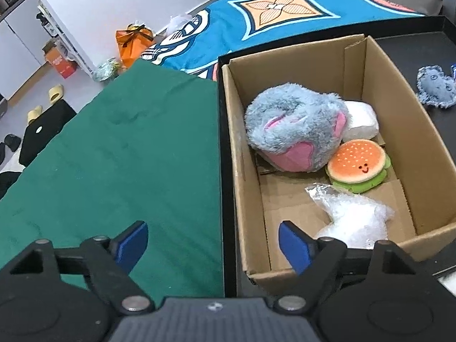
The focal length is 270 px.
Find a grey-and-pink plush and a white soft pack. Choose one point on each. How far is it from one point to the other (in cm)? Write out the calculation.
Grey-and-pink plush: pixel (293, 130), depth ≈ 20.9 cm
White soft pack: pixel (361, 118), depth ≈ 22.5 cm
Difference in the image plane ≈ 7.8 cm
Depth difference = 22.5 - 20.9 = 1.6 cm
Distance = √(difference in the image plane² + depth difference²) = √(7.8² + 1.6²) = 8.0 cm
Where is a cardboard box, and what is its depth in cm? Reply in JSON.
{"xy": [289, 201], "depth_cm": 24.7}
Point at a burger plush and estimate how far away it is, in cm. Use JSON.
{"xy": [357, 166], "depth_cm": 20.6}
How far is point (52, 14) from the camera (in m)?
1.016
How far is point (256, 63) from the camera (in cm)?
24.5
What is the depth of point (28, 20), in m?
1.642
